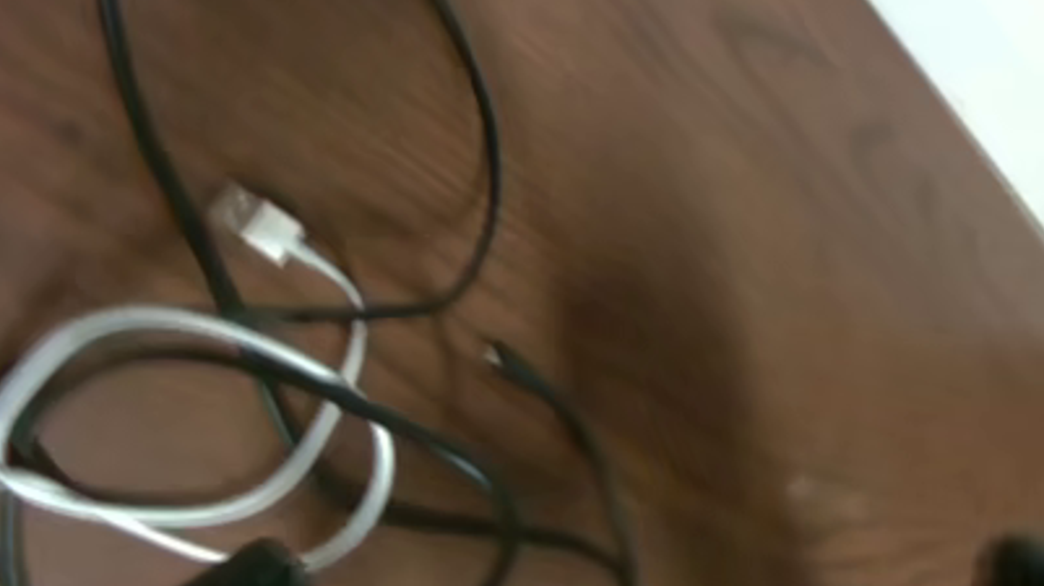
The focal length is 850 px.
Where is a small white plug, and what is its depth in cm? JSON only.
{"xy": [264, 225], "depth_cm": 26.7}
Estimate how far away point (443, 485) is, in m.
0.314
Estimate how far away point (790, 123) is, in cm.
47.5
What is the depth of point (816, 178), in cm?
49.3
